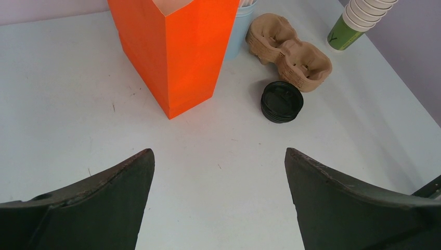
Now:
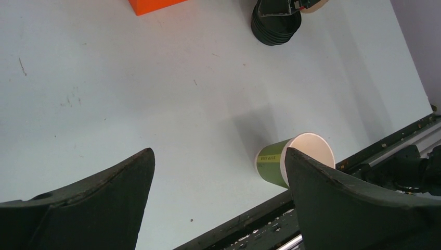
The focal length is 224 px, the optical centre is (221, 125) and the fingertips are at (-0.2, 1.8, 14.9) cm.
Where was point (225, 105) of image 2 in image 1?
[247, 182]
